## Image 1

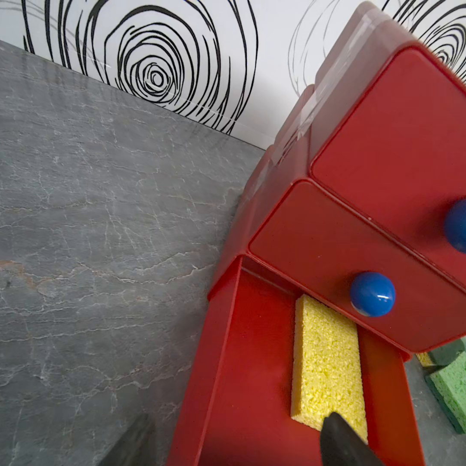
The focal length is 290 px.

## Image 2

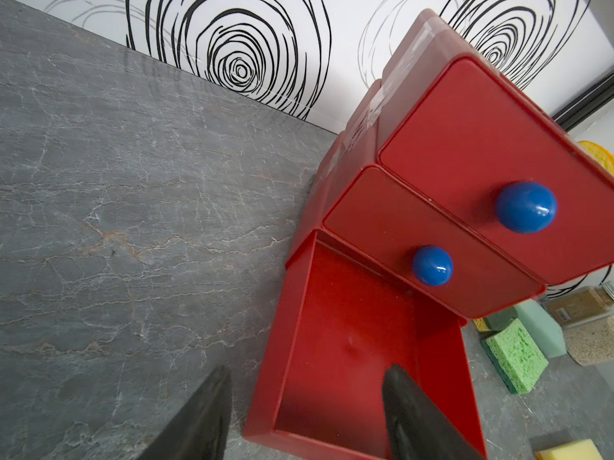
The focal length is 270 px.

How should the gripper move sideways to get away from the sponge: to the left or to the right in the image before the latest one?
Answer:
left
